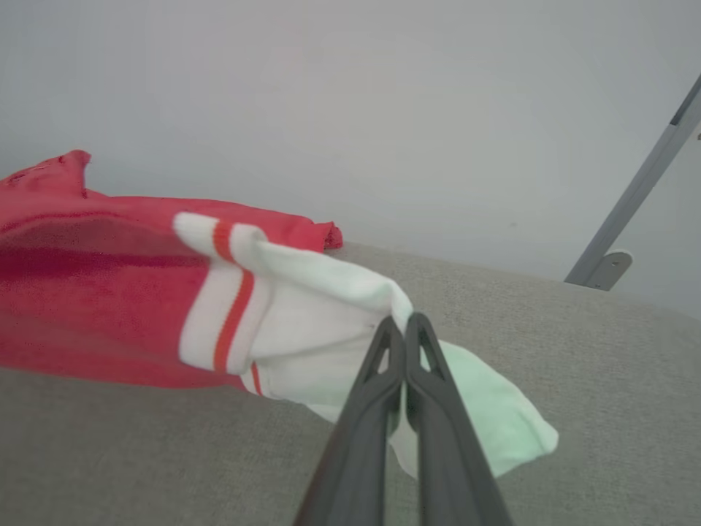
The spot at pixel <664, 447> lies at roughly 22.5 cm from the camera.
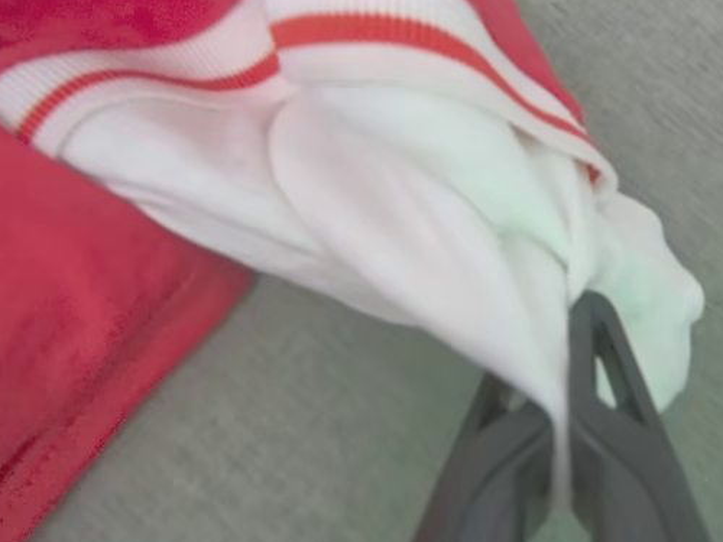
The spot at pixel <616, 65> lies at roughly 17.5 cm from the camera.
